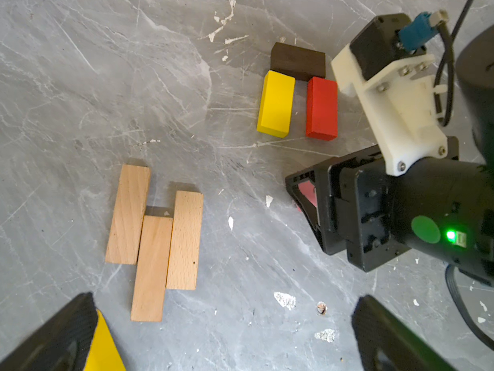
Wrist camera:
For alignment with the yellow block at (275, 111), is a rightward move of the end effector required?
yes

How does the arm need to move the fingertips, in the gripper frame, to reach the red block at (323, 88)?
4.4 in to the right, 0.7 in up and 8.9 in forward, relative to the hand.

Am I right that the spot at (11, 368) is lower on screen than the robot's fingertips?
Yes.

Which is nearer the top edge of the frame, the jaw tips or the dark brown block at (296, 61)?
The dark brown block at (296, 61) is closer to the top edge than the jaw tips.

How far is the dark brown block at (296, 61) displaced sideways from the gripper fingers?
For the dark brown block at (296, 61): 3.3 in to the right.

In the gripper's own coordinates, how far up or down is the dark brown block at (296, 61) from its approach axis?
A correction of 1.7 in up.

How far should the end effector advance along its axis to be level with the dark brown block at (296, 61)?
About 9.5 in along the axis.

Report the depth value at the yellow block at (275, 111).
About 10.7 in.

